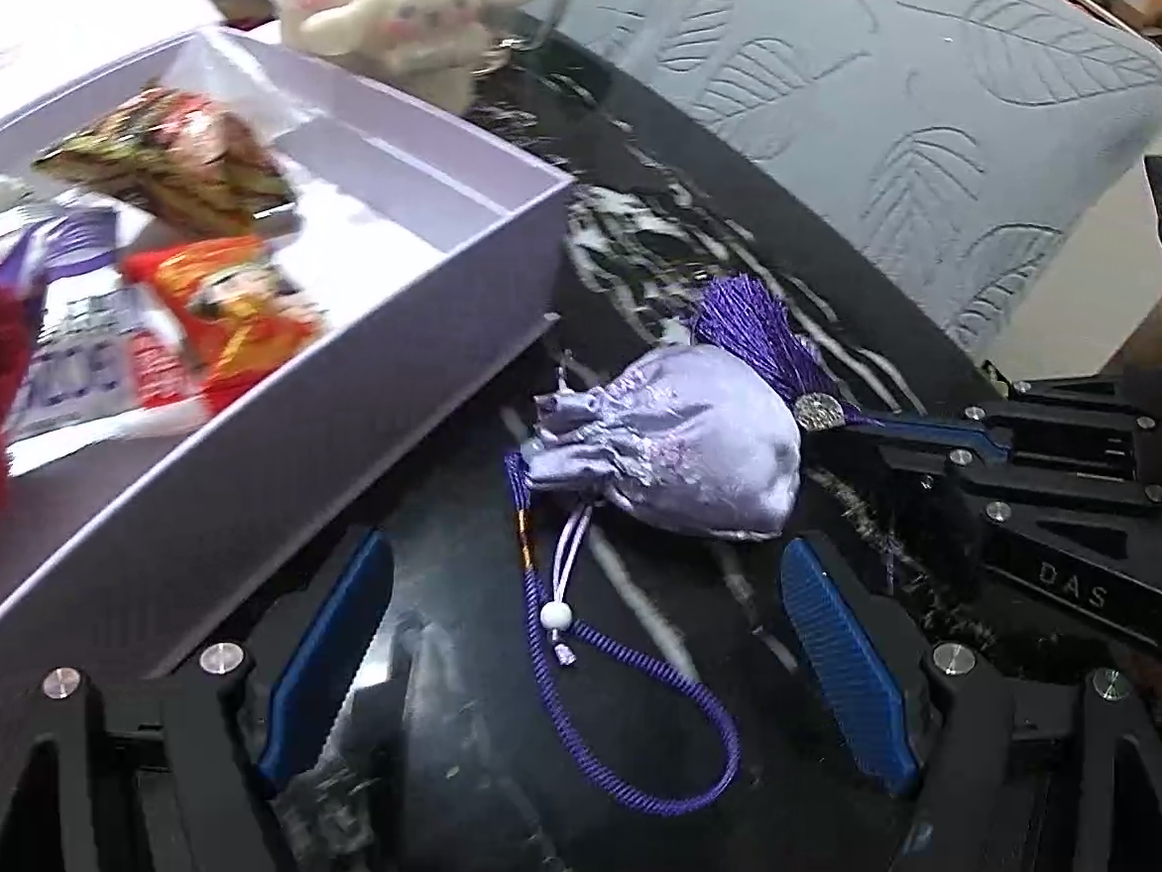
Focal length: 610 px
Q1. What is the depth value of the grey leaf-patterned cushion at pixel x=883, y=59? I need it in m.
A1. Around 0.353 m.

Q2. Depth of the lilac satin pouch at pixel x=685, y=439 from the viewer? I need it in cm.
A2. Around 14.6 cm.

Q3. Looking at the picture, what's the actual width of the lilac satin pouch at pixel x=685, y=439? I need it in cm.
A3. Around 6.9 cm.

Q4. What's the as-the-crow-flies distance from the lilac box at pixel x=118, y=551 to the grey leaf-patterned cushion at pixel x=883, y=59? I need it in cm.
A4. Around 47.6 cm.

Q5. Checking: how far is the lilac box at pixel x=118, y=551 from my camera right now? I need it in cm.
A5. Around 8.5 cm.

